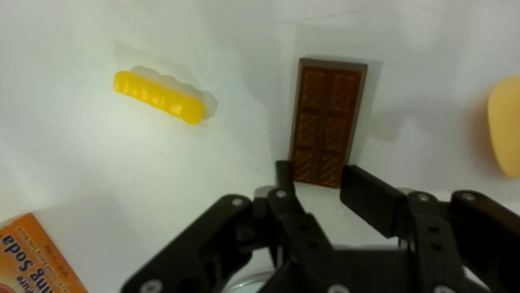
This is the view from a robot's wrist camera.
Operator: which one is more distant the baking soda box @ (37,261) or the yellow stick @ (159,97)
Robot: The baking soda box
Operator: narrower than 0.54 inches, the chocolate bar @ (327,118)?
Robot: Nope
Operator: How far is the chocolate bar @ (327,118) from me, looking through this camera? Roughly is fine.
Robot: 6 inches
